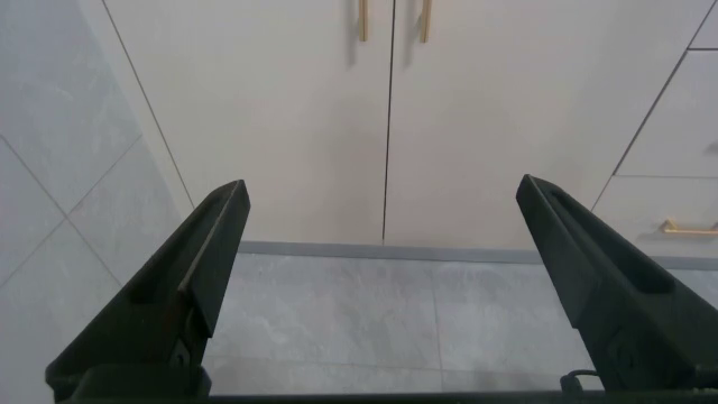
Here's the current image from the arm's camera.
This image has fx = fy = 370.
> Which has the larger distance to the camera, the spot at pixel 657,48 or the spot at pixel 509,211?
The spot at pixel 509,211.
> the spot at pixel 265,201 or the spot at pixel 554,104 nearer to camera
The spot at pixel 554,104.
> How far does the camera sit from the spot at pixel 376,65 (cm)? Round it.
56 cm.
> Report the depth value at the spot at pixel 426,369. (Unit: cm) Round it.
78 cm.
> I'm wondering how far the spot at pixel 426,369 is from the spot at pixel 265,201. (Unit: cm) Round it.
50 cm.
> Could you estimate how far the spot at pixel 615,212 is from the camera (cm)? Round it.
76 cm.
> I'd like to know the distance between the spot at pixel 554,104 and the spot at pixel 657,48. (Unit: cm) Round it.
15 cm.
